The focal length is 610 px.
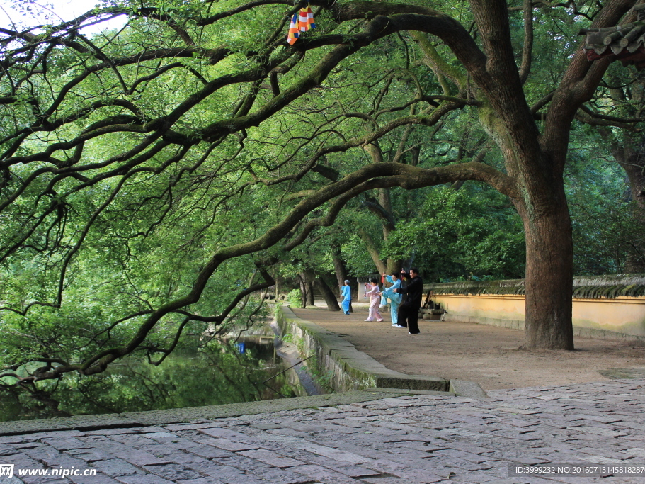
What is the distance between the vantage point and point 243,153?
1273 cm

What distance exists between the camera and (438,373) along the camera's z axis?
8584 mm

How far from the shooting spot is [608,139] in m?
19.4

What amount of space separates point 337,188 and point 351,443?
6635mm

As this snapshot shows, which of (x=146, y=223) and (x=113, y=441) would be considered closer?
(x=113, y=441)

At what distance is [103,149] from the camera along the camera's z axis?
16.0 meters

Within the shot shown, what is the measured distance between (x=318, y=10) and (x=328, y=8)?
0.92 feet

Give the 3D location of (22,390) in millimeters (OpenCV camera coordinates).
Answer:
(-6402, 3156, 12951)

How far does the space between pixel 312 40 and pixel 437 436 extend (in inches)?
222

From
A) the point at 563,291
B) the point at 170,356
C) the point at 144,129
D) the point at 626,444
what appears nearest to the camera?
the point at 626,444

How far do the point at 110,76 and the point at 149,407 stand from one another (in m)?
6.46

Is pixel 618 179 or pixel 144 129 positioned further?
pixel 618 179

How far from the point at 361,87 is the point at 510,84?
199 inches

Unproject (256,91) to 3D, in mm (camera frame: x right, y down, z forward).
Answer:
(-1000, -2278, 9293)

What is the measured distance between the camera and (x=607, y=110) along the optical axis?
2254 cm

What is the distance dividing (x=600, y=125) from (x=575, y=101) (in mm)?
2665

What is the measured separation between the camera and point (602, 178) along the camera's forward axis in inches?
1263

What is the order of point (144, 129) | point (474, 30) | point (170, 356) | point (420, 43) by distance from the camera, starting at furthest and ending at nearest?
point (170, 356), point (474, 30), point (420, 43), point (144, 129)

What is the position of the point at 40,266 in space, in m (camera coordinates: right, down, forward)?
(-5.38, 0.47, 11.57)

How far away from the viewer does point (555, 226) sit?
11124 mm

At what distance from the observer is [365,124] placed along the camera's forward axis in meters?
17.1

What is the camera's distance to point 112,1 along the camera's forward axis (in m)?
8.03

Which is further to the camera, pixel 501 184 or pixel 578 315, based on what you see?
pixel 578 315
